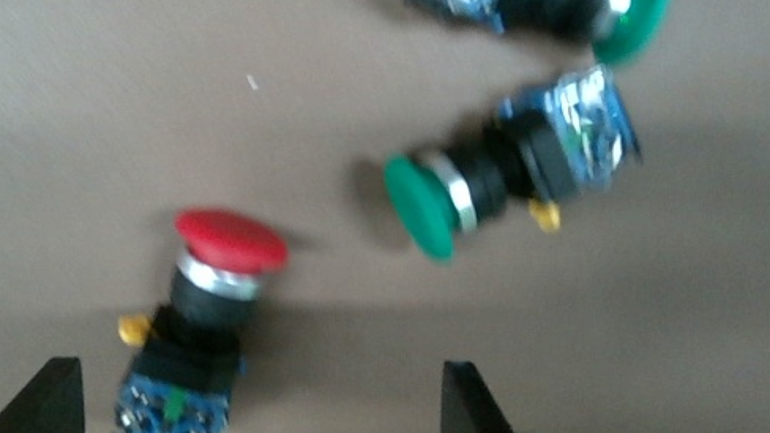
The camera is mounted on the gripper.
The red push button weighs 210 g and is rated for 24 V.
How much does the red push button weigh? 210 g
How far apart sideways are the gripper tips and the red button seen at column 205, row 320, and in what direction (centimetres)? Left by 2.0 cm.
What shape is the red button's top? It is round, like a mushroom cap.
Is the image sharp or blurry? Blurry
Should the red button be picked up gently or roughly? Gently
